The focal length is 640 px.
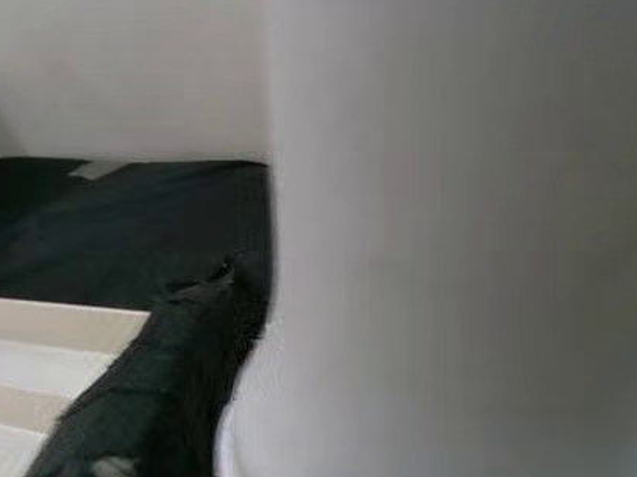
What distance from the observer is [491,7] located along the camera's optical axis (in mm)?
45

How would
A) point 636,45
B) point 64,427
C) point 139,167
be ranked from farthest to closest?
point 139,167
point 64,427
point 636,45

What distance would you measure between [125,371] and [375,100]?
4.0cm

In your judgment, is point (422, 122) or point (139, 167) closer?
point (422, 122)

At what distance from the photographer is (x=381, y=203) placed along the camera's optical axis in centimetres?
5.3

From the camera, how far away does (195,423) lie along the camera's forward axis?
0.068m

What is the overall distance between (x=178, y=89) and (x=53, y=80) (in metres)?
0.124

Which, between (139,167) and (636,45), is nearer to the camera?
(636,45)

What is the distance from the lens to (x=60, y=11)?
19.30 inches

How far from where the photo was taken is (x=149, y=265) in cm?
39.6

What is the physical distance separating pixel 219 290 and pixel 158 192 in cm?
40.8

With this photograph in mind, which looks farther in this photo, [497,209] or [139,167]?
[139,167]

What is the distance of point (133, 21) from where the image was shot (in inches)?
18.31

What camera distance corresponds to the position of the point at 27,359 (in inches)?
12.18

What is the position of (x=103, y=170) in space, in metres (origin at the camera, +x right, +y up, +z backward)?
(-0.177, 0.056, -0.543)

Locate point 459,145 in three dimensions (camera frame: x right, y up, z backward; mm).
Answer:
(11, 7, -48)

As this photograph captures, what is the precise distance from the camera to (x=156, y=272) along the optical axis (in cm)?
38.7

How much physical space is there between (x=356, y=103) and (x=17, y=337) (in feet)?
1.032

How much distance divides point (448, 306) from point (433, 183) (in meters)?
0.010

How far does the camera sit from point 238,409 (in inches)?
2.50

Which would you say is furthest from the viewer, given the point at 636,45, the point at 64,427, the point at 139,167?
the point at 139,167

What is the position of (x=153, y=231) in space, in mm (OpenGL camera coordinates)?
(-108, 5, -431)
